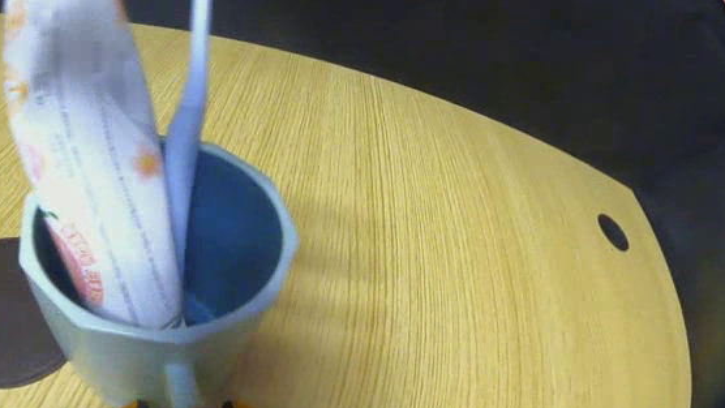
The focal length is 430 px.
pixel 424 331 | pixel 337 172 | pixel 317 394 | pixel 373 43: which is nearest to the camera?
pixel 317 394

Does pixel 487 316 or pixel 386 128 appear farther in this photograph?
pixel 386 128

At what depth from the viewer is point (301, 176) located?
30.6cm

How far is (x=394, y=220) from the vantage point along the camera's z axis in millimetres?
309

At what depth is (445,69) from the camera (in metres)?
0.494

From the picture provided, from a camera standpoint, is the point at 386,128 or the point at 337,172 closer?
the point at 337,172

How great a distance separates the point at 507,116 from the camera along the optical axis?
1.751 ft

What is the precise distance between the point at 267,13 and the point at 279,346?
42.3cm

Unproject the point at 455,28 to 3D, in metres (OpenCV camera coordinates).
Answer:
(0.133, -0.227, 0.453)

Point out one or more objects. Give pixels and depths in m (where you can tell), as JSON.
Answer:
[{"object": "light wooden desk", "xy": [449, 270], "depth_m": 0.293}, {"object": "white toothpaste tube", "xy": [84, 138]}, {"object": "pale blue cup", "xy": [155, 323]}, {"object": "light blue toothbrush", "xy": [184, 145]}]

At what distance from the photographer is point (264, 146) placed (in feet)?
1.043

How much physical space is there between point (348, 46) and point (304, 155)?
0.231 metres

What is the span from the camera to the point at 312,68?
1.510 ft

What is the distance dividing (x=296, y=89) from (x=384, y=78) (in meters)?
0.147

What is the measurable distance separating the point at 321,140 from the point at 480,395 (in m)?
0.252

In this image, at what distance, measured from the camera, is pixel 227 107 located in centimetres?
34.5

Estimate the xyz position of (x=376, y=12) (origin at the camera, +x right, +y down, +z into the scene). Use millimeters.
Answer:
(39, -247, 446)

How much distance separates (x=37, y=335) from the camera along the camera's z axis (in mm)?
144
